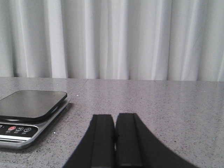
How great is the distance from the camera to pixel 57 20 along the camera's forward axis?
0.688 m

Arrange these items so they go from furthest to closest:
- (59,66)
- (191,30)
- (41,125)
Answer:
1. (59,66)
2. (191,30)
3. (41,125)

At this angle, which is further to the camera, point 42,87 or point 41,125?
point 42,87

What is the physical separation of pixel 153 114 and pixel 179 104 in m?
0.110

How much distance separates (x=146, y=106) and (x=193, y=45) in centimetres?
38.0

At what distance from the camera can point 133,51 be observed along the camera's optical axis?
2.379 ft

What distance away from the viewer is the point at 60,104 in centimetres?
40.8

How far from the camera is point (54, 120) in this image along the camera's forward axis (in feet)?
1.219

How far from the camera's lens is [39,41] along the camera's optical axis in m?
0.741

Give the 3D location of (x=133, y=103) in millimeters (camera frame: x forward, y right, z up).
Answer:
(483, 64, -67)

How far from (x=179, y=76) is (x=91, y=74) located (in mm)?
372

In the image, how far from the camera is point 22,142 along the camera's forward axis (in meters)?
0.278

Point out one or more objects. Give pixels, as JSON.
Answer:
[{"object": "scale", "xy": [29, 103]}]

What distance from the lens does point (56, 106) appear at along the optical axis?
0.380 metres

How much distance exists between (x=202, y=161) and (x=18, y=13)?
0.780m

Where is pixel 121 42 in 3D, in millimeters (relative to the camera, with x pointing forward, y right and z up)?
(700, 42, 151)

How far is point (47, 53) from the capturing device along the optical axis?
76.7cm

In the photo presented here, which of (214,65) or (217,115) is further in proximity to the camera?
(214,65)
